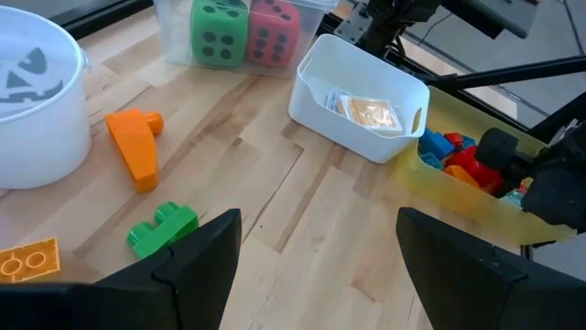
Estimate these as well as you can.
[request] If this photo were printed as a transparency, would the flat orange block at (x=26, y=258) appear on the right or left when viewed face-down?
[reply] right
[request] Splitting the photo into two halves along a vertical line through the gripper, is the flat orange block at (x=26, y=258) found in the left or right part?
[reply] left
